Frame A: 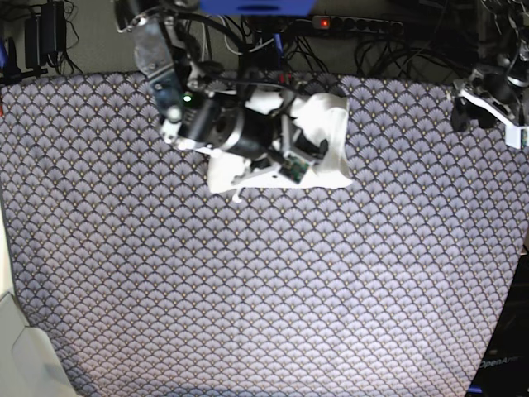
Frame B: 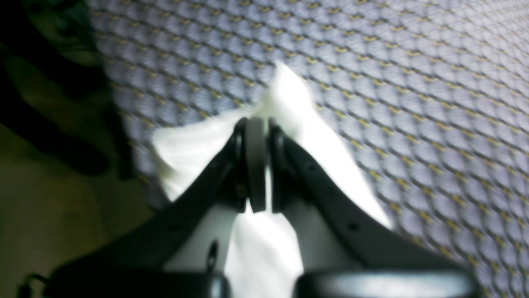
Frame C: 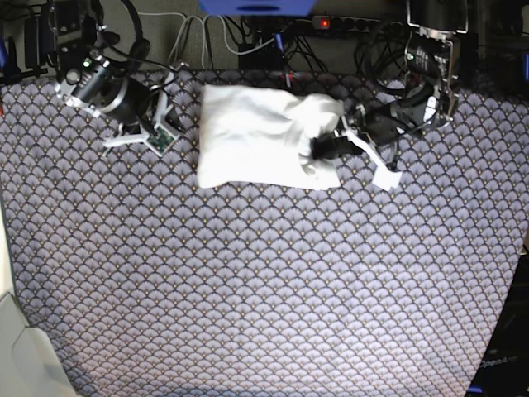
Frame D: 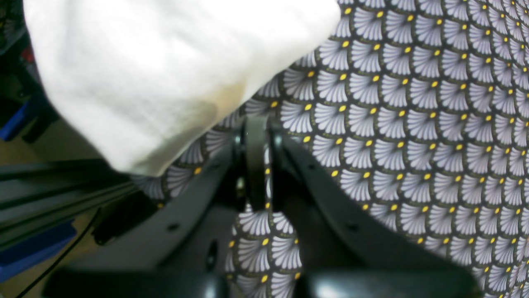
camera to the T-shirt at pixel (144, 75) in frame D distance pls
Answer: Around 126 mm.
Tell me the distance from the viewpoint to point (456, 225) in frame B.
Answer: Around 215 mm.
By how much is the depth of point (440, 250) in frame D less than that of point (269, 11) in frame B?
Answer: 71 mm.
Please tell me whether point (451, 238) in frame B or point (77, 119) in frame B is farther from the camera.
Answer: Point (77, 119) in frame B.
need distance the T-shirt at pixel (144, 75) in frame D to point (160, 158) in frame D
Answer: Around 50 mm.
